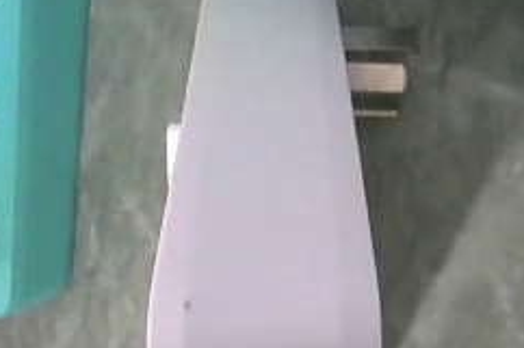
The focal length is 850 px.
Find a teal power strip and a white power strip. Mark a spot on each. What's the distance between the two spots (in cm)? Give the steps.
Teal power strip: pixel (18, 89), depth ≈ 25.9 cm
White power strip: pixel (267, 230), depth ≈ 12.6 cm
Gap in the image plane ≈ 9.7 cm
Depth gap = 25.9 - 12.6 = 13.3 cm
Distance = √(gap in the image plane² + depth gap²) = √(9.7² + 13.3²) = 16.5 cm
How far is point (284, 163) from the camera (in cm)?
13.8
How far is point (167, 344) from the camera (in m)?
0.115
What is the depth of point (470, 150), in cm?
20.2
